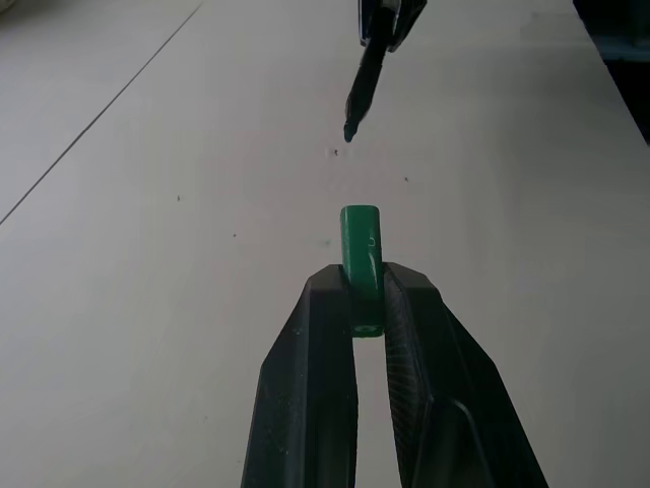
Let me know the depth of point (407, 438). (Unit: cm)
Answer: 6.8 cm
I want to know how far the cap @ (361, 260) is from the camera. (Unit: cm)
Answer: 9.7 cm
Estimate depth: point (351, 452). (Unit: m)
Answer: 0.061 m
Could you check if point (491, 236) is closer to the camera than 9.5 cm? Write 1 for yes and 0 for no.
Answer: 0
